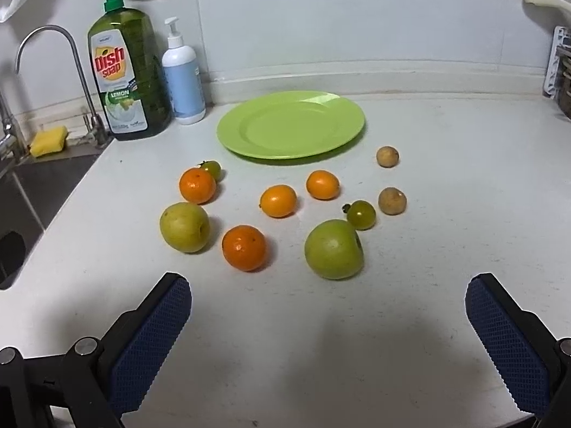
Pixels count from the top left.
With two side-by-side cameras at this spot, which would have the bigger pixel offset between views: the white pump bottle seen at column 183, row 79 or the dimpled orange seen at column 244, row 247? the dimpled orange
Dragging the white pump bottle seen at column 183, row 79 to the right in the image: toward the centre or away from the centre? toward the centre
